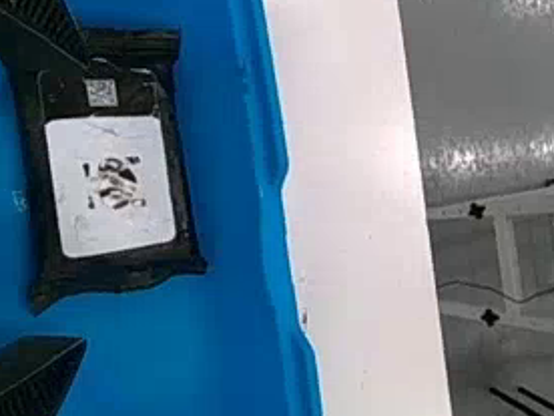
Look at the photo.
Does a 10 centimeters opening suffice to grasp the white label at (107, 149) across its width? yep
